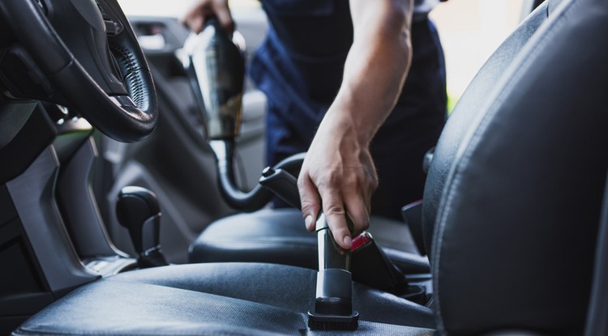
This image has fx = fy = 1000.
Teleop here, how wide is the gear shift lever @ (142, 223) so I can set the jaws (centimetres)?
6.9 centimetres
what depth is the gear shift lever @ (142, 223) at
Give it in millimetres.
1842 millimetres
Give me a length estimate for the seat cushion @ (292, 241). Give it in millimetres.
452 millimetres
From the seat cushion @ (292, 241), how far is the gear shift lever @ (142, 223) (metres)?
0.282 metres
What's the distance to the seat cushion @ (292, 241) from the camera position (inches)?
74.2 inches
